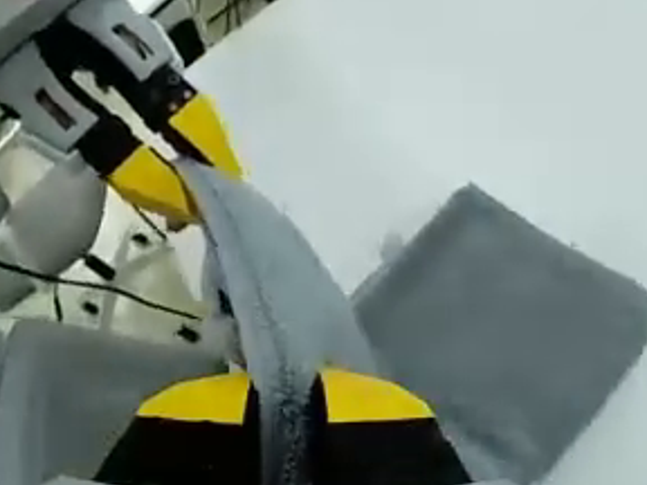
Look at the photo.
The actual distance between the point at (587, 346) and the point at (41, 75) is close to 0.34 m.
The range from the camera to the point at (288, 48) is 0.61 m.
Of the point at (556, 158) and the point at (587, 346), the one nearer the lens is the point at (587, 346).
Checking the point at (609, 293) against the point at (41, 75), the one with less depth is the point at (41, 75).
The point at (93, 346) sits 0.30 m from the camera.
